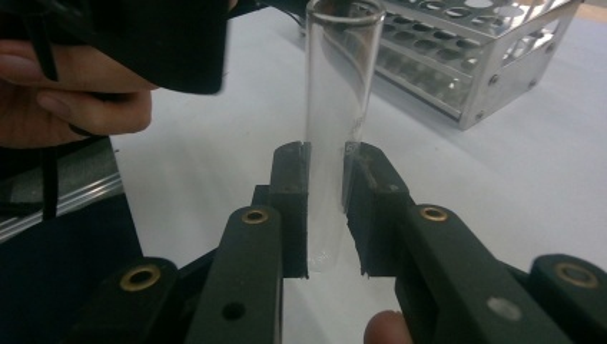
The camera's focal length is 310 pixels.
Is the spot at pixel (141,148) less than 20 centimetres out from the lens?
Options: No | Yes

No

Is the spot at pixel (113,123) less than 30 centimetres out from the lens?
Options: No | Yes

Yes

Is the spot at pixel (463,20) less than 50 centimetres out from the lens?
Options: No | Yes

Yes

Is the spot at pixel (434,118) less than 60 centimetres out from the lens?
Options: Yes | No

Yes

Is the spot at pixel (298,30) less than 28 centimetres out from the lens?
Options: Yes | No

No

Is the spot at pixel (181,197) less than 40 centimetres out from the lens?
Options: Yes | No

Yes

